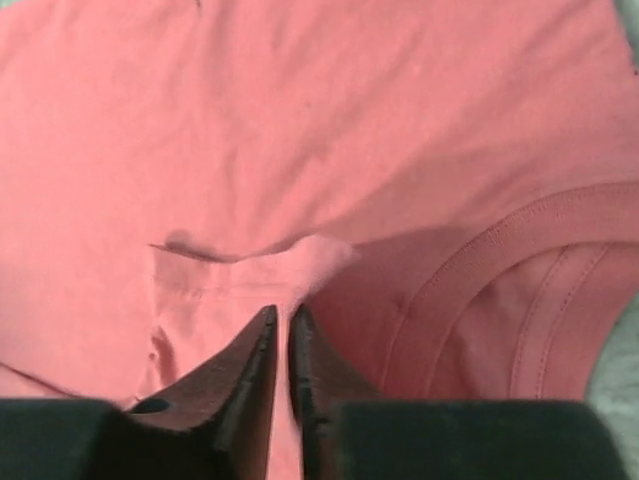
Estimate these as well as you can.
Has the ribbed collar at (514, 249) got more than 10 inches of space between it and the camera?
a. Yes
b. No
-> b
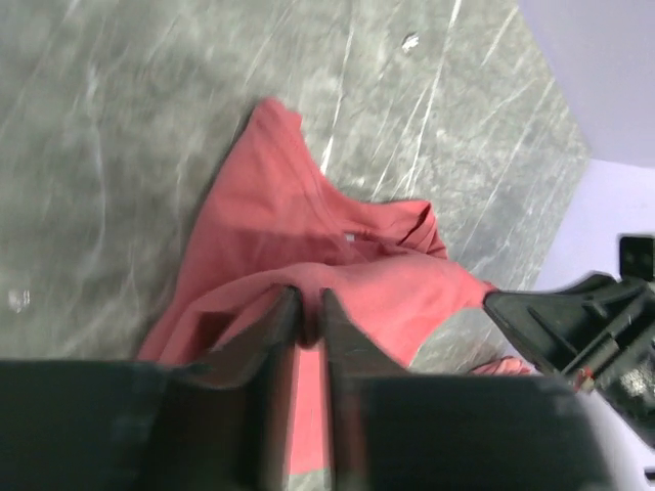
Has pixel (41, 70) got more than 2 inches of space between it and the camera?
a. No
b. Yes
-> b
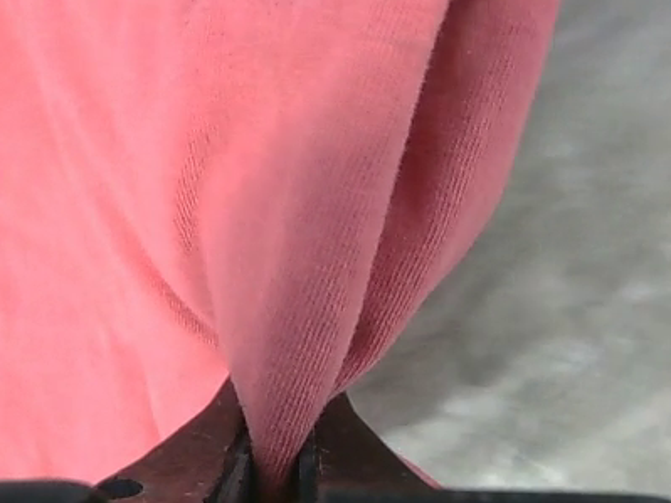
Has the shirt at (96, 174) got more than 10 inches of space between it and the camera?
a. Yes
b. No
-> b
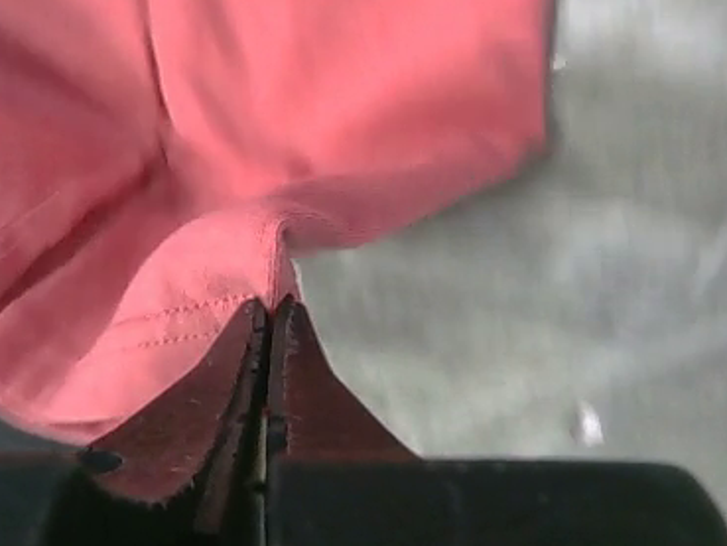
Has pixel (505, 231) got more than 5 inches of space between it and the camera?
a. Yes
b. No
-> a
